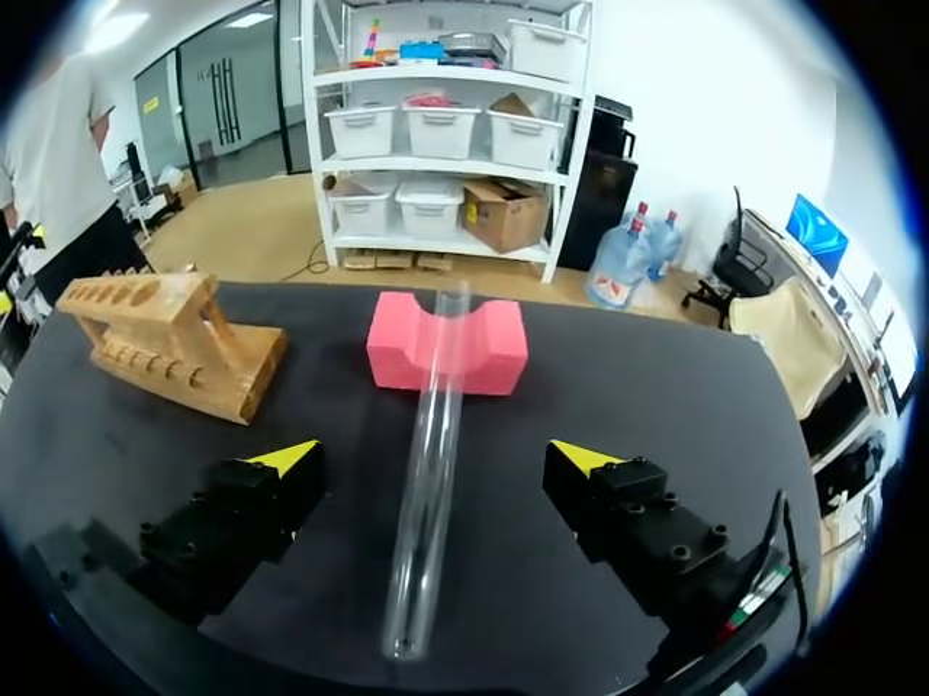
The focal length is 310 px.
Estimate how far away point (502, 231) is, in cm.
128.8
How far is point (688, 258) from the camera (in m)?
1.738
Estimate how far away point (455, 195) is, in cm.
129.6
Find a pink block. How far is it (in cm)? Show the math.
Pixel: (486, 350)
Opposite edges: (368, 338), (527, 350)
Apparent size = sqrt((527 - 368)^2 + (350 - 338)^2) = 159 px
Actual size: about 8.2 cm
Depth = focal length * actual size / apparent size = 310 * 8.2 / 159 = 16.0 cm
